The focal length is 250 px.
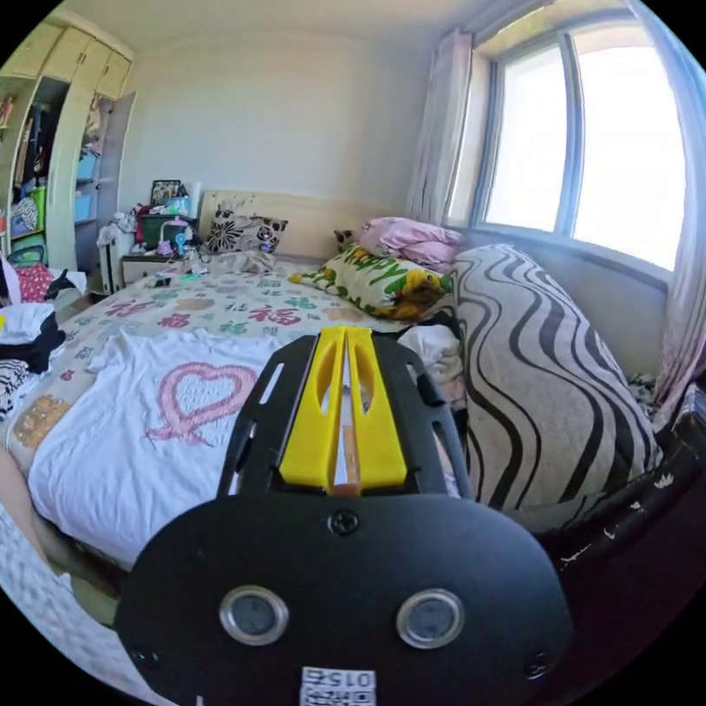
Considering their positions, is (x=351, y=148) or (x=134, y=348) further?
(x=351, y=148)

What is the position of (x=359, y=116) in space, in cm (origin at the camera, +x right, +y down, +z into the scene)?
(6.5, -212.2, 158.4)

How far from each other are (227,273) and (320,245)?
914mm

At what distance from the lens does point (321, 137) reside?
1.647 m

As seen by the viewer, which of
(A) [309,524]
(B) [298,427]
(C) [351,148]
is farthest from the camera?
(C) [351,148]

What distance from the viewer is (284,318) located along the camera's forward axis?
0.962m

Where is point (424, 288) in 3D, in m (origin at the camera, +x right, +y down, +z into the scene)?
(0.334, -0.297, 1.091)

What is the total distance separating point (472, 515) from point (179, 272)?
1821 millimetres

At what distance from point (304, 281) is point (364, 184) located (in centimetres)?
122.7

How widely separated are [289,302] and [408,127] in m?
2.108

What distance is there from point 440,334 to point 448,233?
0.916 m

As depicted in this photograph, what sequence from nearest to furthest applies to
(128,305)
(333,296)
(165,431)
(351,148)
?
(165,431)
(128,305)
(333,296)
(351,148)

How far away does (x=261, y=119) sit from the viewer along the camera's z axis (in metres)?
1.484

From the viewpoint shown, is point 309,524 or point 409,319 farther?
point 409,319

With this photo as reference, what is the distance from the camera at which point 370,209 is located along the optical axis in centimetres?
198.6

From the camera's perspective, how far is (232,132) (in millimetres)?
1497

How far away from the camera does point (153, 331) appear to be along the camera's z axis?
26.84 inches

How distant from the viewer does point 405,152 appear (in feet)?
5.858

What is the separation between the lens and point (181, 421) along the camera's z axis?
0.420 m

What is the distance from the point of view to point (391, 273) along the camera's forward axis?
1117 millimetres

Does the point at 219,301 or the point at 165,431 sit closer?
the point at 165,431

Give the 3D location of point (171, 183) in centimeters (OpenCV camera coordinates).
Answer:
(-172.6, -156.1, 158.6)

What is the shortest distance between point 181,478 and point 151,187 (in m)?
2.765
